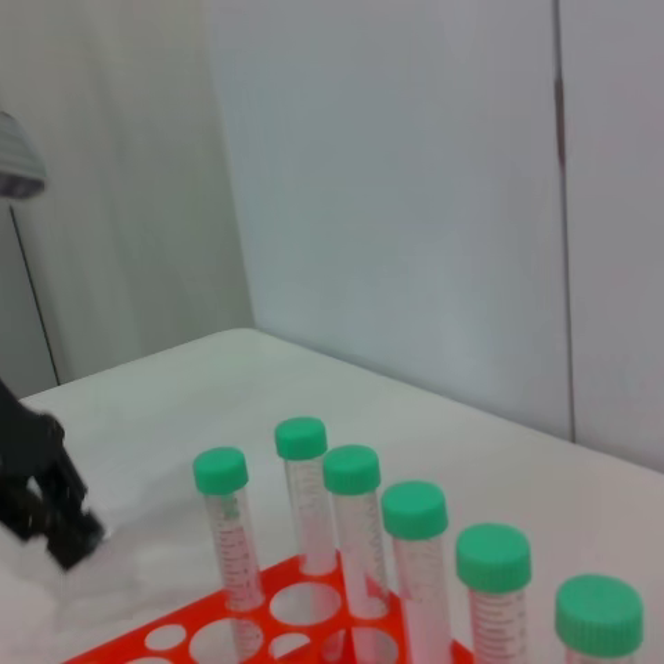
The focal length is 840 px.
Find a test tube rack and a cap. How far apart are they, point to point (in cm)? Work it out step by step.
Test tube rack: at (195, 623), depth ≈ 34.9 cm
Cap: at (493, 554), depth ≈ 23.5 cm
Offset in the image plane ≈ 10.5 cm
Depth offset = 34.9 − 23.5 = 11.4 cm
Distance = √(offset in the image plane² + depth offset²) = √(10.5² + 11.4²) = 15.5 cm
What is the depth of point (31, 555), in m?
0.547
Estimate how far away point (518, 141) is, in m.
0.531
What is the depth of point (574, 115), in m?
0.488
